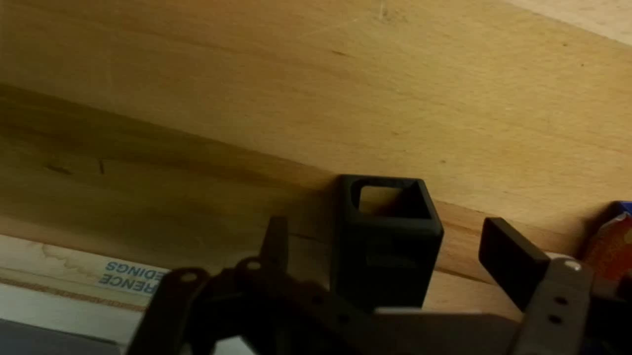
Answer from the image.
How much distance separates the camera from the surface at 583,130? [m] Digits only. 0.176
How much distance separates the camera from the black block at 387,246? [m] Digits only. 0.168
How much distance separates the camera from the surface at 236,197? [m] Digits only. 0.205
